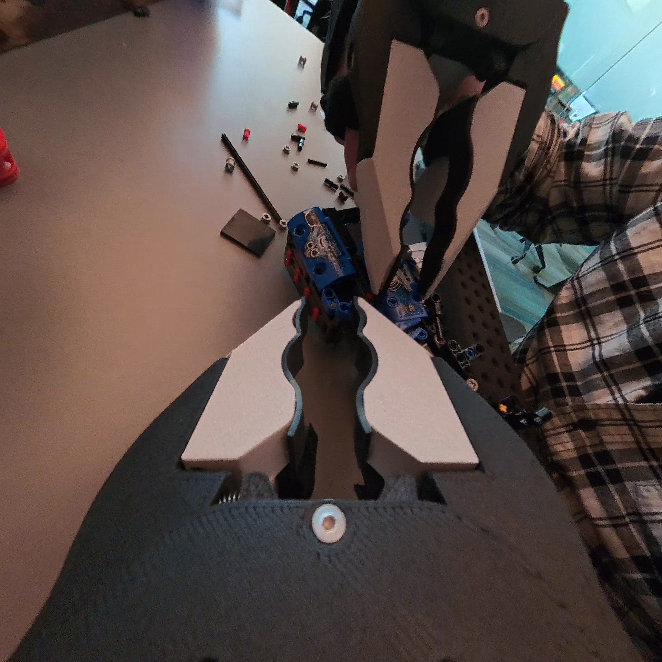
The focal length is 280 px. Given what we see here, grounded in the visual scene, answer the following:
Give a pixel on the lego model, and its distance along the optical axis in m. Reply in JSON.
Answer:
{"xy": [319, 250], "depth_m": 0.170}

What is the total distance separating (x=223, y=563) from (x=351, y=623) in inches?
0.83

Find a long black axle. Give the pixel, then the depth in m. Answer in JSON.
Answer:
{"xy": [250, 175], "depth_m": 0.237}

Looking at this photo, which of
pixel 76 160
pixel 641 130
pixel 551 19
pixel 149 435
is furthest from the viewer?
pixel 641 130

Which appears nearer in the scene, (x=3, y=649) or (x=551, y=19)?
(x=3, y=649)

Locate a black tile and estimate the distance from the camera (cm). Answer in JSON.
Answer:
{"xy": [248, 232], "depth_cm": 21.3}

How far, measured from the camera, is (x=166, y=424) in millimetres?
71

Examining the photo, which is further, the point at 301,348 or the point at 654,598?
the point at 654,598

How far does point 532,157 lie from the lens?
0.301 metres

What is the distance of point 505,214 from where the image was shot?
14.11 inches

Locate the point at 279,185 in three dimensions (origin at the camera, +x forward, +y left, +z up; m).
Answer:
(0.259, 0.048, 0.136)

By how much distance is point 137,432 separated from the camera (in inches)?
5.18

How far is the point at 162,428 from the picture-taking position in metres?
0.070

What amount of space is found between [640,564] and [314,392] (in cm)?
26.8

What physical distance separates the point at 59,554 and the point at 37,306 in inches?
4.22

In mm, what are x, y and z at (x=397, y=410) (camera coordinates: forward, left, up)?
(75, -18, -21)

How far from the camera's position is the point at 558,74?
2.273 meters

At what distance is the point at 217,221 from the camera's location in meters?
0.206

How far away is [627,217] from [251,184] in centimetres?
38.0

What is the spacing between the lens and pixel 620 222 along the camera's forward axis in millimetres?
298
